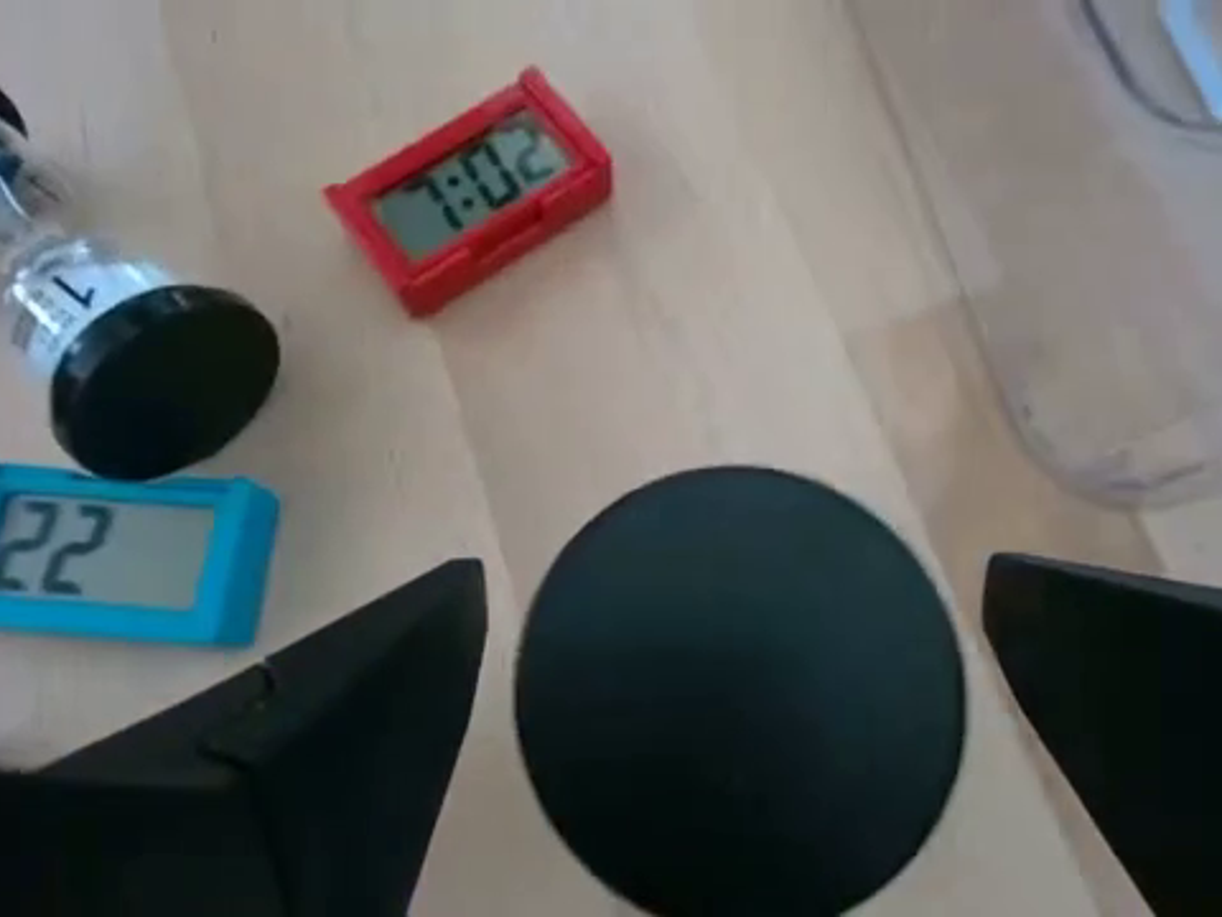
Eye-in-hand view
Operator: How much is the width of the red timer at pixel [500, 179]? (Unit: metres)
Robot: 0.037
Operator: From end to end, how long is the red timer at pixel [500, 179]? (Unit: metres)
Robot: 0.061
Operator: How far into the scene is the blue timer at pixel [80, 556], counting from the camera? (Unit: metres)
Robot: 0.173
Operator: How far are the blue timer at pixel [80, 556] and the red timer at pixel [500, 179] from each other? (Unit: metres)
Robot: 0.125
